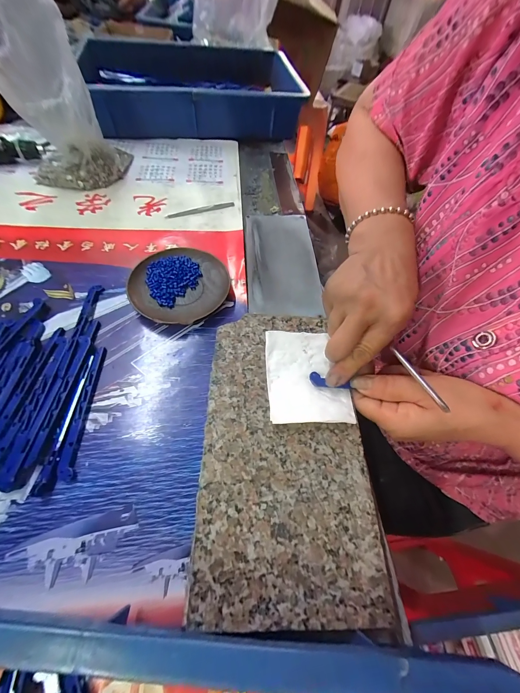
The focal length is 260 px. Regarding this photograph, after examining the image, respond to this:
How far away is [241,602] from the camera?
0.166 meters

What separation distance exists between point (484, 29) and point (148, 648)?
407 millimetres

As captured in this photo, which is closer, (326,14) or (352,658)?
(352,658)

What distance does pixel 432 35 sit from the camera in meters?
0.212

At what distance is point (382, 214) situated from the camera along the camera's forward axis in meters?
0.247

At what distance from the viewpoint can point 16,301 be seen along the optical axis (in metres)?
0.295

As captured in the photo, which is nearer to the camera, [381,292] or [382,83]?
[381,292]

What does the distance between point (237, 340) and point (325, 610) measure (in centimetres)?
21.0

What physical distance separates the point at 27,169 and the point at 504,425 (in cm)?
69.1

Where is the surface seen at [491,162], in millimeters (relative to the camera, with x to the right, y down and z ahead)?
(158, -126, 179)

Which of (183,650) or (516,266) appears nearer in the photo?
(183,650)

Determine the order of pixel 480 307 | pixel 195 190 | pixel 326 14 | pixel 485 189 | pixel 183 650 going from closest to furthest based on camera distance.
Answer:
pixel 183 650 → pixel 485 189 → pixel 480 307 → pixel 195 190 → pixel 326 14

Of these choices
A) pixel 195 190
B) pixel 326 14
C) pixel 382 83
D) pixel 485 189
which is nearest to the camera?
pixel 485 189

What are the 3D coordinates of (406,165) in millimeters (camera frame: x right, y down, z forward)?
(156, -192, 279)

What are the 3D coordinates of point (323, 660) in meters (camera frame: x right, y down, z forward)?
(0.029, 0.144, 0.120)

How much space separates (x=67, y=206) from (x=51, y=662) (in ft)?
1.578

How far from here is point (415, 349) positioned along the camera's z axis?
10.99 inches

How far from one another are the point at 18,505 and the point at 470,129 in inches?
17.38

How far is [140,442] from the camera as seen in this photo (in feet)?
0.761

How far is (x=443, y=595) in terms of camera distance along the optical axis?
1.207 feet

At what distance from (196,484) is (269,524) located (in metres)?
0.068

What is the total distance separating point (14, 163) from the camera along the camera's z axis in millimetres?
419

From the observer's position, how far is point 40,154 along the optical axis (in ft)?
1.400
